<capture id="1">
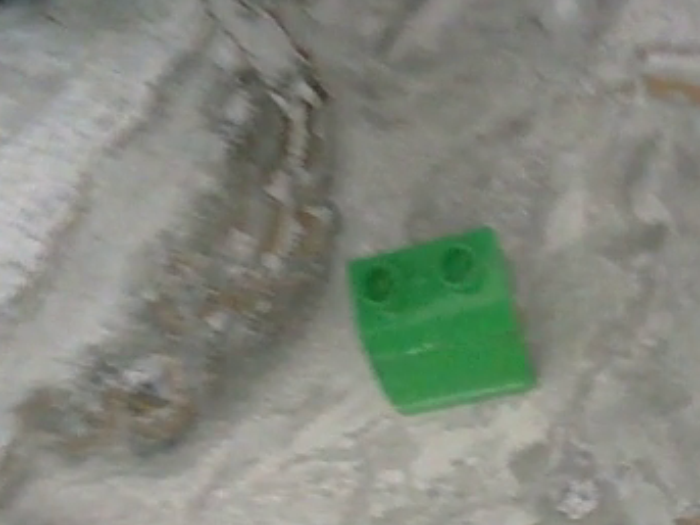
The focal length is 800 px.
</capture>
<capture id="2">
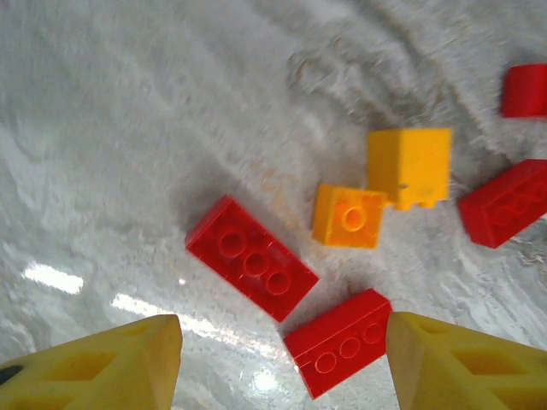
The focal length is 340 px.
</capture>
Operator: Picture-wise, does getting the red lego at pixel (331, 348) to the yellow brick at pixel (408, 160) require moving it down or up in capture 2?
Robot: Up
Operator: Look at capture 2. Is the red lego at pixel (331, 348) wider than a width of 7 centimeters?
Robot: Nope
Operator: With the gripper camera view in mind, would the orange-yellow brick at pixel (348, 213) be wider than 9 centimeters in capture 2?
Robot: Nope
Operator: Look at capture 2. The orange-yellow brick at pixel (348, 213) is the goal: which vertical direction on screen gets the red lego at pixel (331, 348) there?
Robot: Up
